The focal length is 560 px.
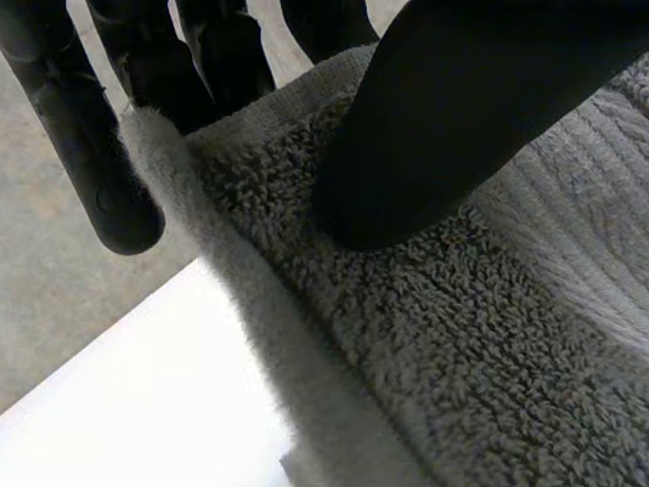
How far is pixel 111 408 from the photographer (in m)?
0.443

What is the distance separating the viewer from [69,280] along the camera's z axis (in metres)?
0.585

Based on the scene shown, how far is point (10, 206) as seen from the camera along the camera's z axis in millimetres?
549

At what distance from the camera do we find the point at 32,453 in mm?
458

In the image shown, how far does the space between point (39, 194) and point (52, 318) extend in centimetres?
13.4

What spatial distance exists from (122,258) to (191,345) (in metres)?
0.192

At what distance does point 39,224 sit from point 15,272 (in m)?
0.056

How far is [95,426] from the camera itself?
1.428 ft

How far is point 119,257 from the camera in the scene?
602 millimetres

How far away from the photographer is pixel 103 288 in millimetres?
601

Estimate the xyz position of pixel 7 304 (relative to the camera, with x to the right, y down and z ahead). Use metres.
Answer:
(-0.329, 0.063, 0.564)

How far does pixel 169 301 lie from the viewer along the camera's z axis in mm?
571

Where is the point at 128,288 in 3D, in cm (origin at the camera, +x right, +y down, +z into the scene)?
(-21.8, 5.0, 61.2)

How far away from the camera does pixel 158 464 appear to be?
0.347m

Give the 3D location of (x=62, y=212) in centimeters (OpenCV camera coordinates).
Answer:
(-27.4, -3.2, 57.0)
